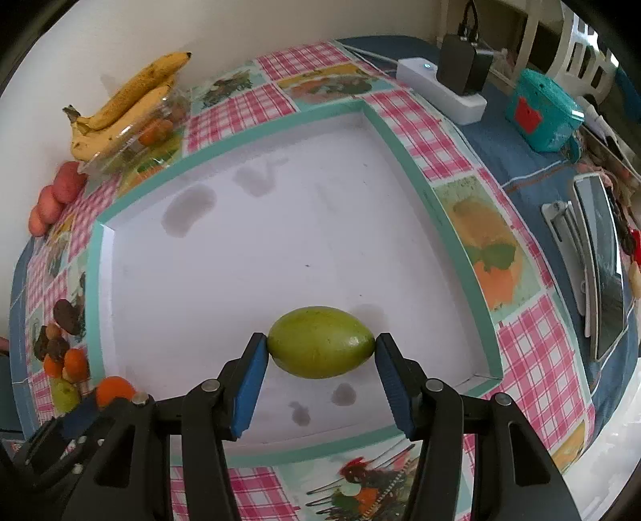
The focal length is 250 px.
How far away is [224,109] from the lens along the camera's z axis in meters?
0.24

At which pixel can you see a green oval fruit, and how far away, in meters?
(320, 341), 0.110 meters

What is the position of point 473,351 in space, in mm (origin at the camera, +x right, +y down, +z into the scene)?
(98, 49, 129)

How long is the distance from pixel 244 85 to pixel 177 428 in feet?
1.26

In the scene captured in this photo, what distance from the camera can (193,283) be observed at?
0.551 feet

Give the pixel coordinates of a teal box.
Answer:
[540,114]

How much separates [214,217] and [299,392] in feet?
0.48

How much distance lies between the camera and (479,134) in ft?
0.60

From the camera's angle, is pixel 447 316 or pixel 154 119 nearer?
pixel 447 316

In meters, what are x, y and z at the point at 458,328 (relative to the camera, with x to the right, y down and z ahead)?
(0.089, 0.034, 0.137)

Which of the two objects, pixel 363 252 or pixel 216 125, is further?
pixel 216 125

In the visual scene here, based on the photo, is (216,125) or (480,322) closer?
(480,322)

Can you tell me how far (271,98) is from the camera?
227 mm

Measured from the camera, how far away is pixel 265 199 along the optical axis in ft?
0.59

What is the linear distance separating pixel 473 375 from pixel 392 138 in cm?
17.4

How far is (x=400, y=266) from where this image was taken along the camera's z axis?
0.15 metres

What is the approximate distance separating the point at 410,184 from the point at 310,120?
3.91 inches

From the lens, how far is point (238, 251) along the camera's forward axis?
17.0cm

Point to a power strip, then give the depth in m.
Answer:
(440,90), 0.182 m

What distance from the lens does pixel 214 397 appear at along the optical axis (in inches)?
2.70

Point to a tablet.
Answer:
(601, 261)
